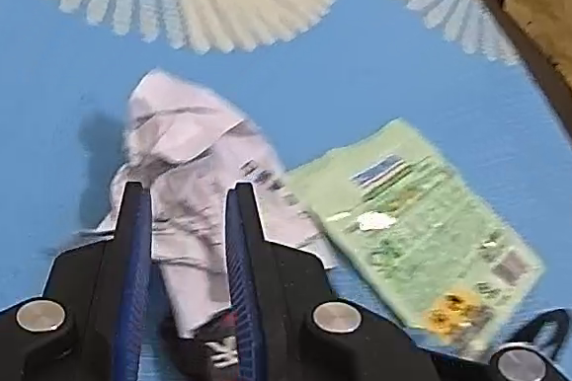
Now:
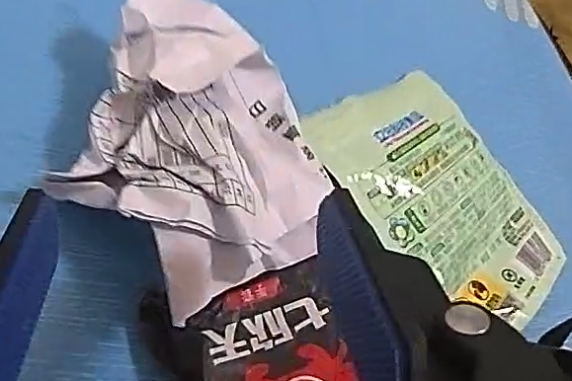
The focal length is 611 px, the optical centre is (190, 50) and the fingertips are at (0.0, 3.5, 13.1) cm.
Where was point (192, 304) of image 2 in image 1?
[194, 321]
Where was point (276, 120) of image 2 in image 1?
[263, 176]
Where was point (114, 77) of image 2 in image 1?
[127, 153]
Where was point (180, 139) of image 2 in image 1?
[180, 198]
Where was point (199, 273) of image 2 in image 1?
[198, 298]
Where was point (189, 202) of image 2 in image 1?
[188, 244]
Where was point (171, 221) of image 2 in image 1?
[175, 259]
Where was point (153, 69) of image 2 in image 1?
[156, 145]
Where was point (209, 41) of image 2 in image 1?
[200, 119]
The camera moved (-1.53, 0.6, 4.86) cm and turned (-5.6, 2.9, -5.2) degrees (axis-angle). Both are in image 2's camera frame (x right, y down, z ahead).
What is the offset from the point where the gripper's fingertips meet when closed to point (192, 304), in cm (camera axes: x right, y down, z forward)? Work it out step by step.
In image 1: (194, 321)
Lens distortion: too large to triangulate
Depth ~ 13.7 cm
Right of the camera ~ 0.0 cm
Down from the camera ~ 6.1 cm
Offset = (right, down, depth) - fingertips = (0.0, 6.1, 13.7) - (0.0, 3.5, 13.1) = (0.0, 2.6, 0.6) cm
Between the fingers? no
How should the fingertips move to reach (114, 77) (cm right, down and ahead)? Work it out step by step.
In image 1: (127, 153)
Lens distortion: small
With the camera's turn undone = (127, 153) rotated by (5.6, -2.9, 5.2) degrees = (90, 85)
Disparity in x = 90 - 114 = -24 px
Pixels from centre = 90 - 190 = -100 px
Depth = (focal length * move right - pixels from centre * move ahead) / disparity = (611 * (-1.53) - (-100) * 4.86) / (-24) = (-934.83 - (-486)) / (-24) = -448.83 / (-24) = 18.7 cm
Right of the camera = (x - centre x) * depth / focal length = (114 - 190) * 18.7 / 611 = -2.3 cm
Down from the camera = (y - centre y) * depth / focal length = (77 - 50) * 18.7 / 611 = 0.8 cm
Offset = (right, down, depth) - fingertips = (-2.3, 0.8, 18.7) - (0.0, 3.5, 13.1) = (-2.3, -2.7, 5.6) cm
Between the fingers? no
